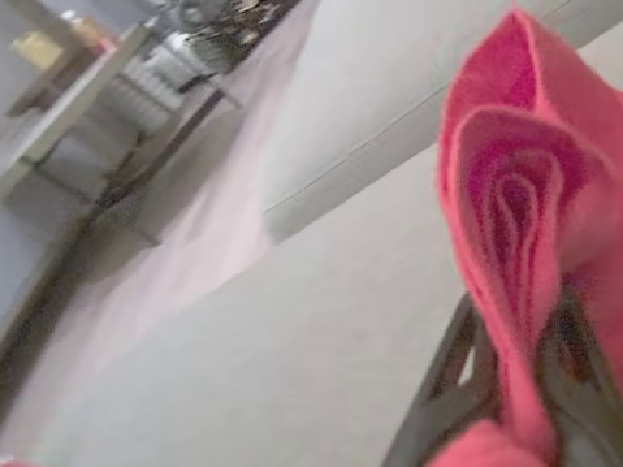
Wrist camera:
How long would a straight line from point (x=354, y=407) to point (x=198, y=59) be? Measure in metres.

about 3.320 metres

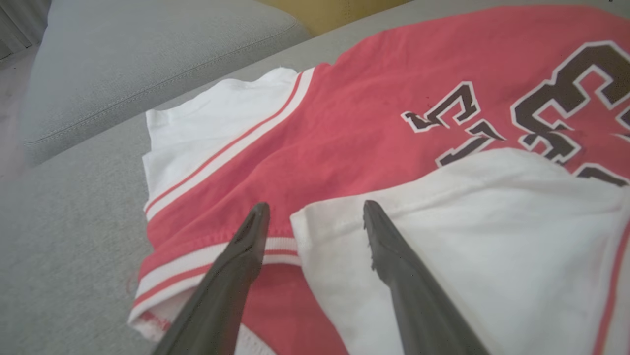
How long would a straight line from point (x=378, y=144) to point (x=81, y=207) be? Measure in metres.

about 0.199 metres

